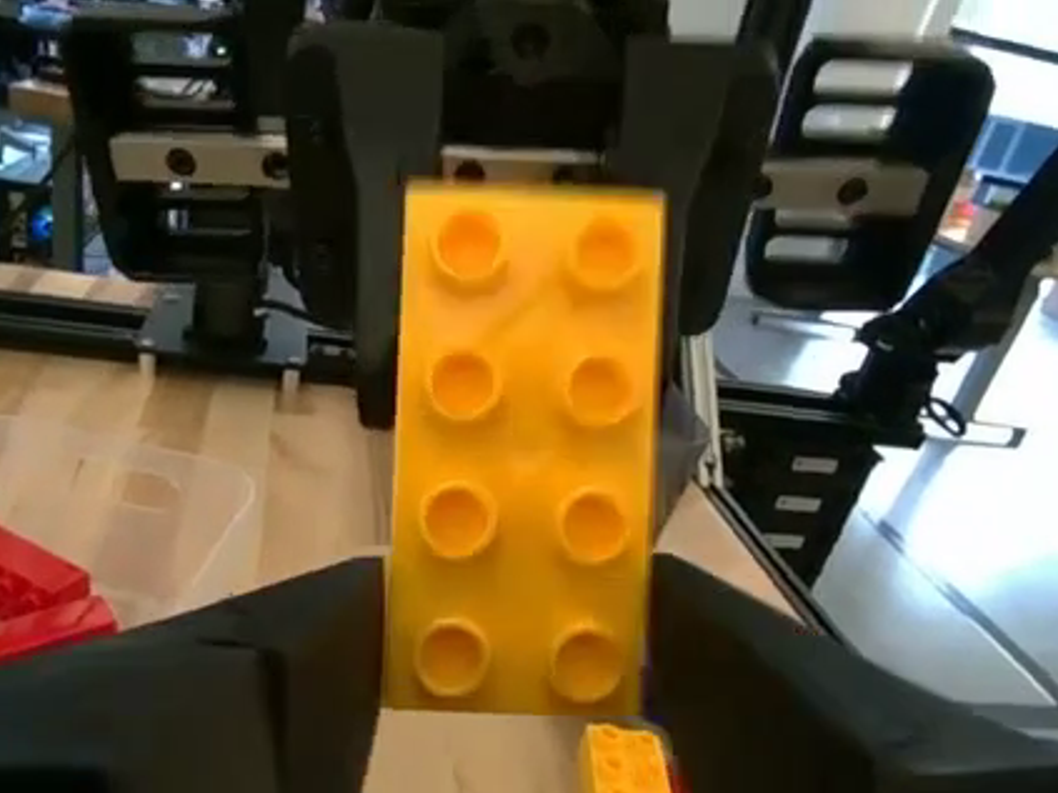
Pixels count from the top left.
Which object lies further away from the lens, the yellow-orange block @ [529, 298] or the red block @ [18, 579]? red block
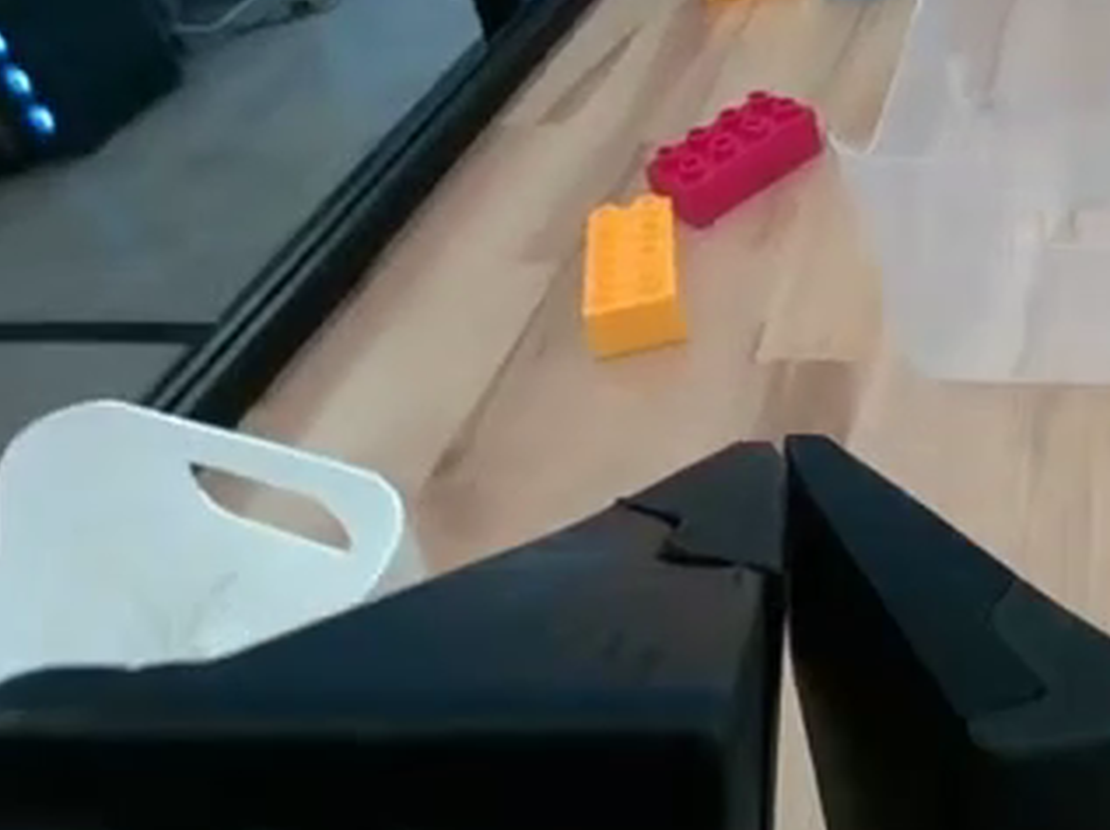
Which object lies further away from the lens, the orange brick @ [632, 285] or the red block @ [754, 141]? red block
